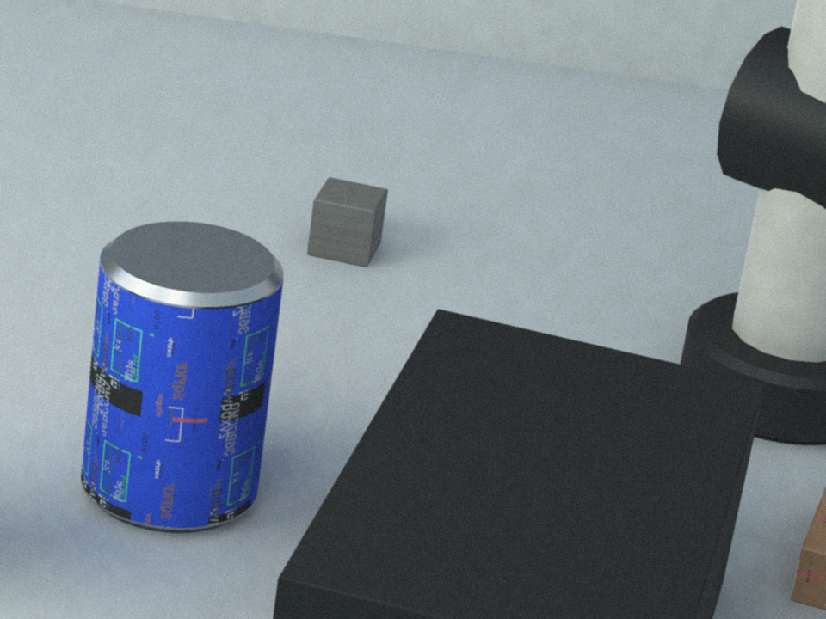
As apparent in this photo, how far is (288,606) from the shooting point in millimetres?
894

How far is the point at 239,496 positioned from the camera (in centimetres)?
109.2

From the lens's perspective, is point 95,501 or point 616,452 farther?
point 95,501

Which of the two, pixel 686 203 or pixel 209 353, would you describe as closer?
pixel 209 353

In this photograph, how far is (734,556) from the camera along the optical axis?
3.706 ft

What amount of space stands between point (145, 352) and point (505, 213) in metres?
0.41

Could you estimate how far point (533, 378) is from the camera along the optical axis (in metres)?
1.04

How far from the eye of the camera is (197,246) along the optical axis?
1.08 meters

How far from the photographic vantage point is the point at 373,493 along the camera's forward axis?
37.32 inches

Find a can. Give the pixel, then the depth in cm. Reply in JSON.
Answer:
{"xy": [180, 375], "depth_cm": 105.1}

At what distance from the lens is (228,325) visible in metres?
1.05

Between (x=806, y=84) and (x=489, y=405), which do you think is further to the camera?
(x=806, y=84)

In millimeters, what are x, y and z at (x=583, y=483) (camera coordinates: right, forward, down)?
(62, 974, 64)

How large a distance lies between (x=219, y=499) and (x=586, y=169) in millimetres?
470

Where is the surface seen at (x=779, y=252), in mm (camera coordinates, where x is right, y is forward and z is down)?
(167, 1210, -26)

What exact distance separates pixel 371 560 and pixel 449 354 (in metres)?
0.16

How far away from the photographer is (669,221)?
1441mm
